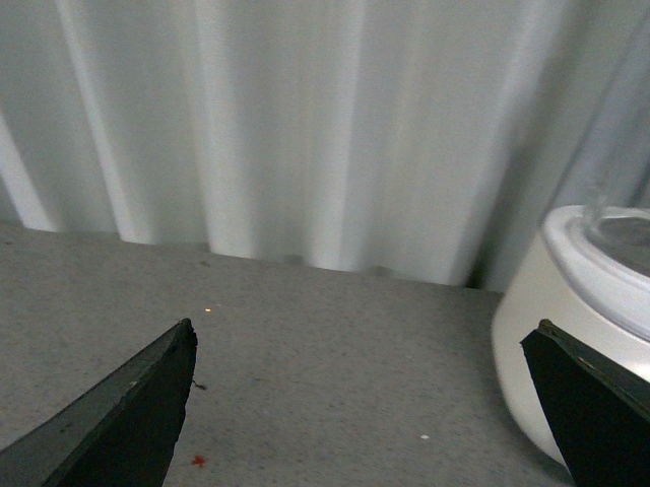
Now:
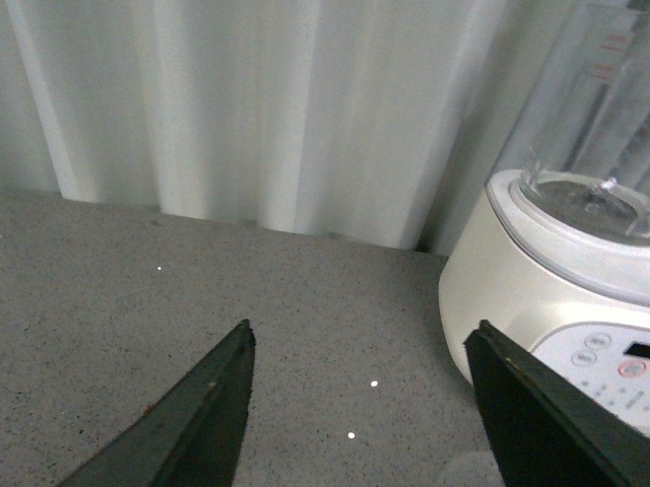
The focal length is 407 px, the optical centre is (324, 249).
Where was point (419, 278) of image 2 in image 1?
[472, 317]
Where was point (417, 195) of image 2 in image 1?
[467, 231]
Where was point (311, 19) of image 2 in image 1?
[351, 64]
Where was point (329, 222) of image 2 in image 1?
[375, 259]
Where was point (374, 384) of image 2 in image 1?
[424, 437]
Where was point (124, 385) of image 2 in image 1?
hidden
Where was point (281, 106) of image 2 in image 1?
[324, 148]
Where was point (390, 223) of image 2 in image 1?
[439, 260]
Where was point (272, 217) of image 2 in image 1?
[318, 255]
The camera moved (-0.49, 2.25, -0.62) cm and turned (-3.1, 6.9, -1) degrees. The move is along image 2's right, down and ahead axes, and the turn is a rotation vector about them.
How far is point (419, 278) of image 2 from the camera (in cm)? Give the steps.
In image 1: (472, 317)
Lens distortion: small
Without the rotation = (472, 317) rotated by (3.1, -6.9, 1) degrees = (417, 295)
Disparity in y = 295 - 278 = 17 px
Pixels from centre = 295 - 249 = 46 px
Depth = (focal length * move down - pixels from centre * move ahead) / disparity = (407 * 2.25 - 46 * (-0.62)) / 17 = (915.75 - (-28.52)) / 17 = 944.27 / 17 = 55.5 cm
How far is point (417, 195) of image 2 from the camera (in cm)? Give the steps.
In image 1: (467, 231)
Lens distortion: small
Without the rotation = (467, 231) rotated by (3.1, -6.9, 1) degrees = (415, 212)
Disparity in y = 212 - 195 = 17 px
Pixels from centre = 212 - 249 = -37 px
Depth = (focal length * move down - pixels from centre * move ahead) / disparity = (407 * 2.25 - (-37) * (-0.62)) / 17 = (915.75 - 22.94) / 17 = 892.81 / 17 = 52.5 cm
